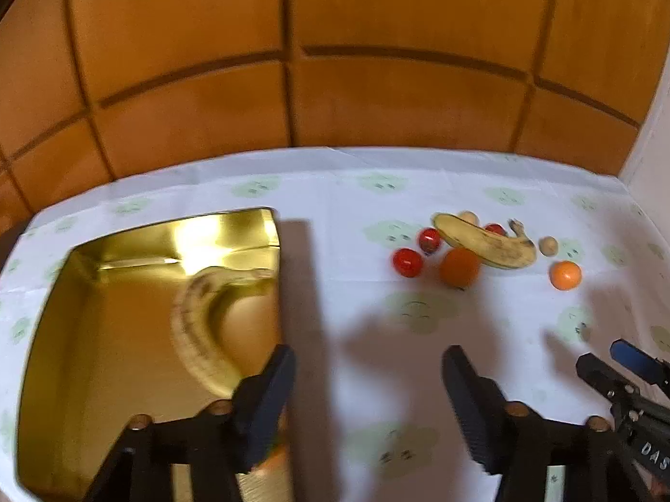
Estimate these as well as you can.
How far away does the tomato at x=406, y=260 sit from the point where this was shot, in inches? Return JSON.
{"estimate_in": 10.9}
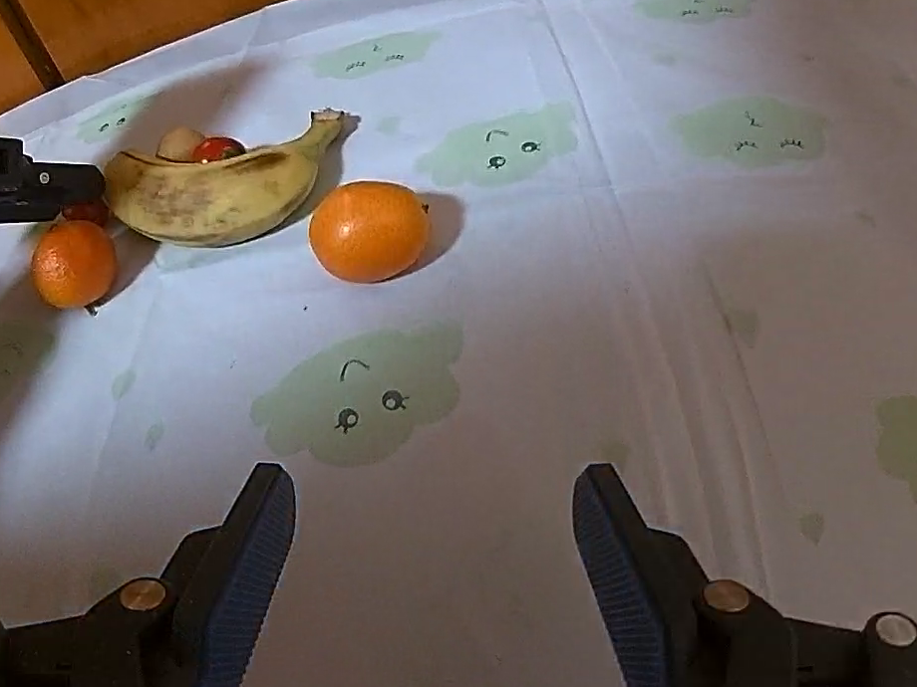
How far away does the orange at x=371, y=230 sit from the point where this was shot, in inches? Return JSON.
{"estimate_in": 7.6}
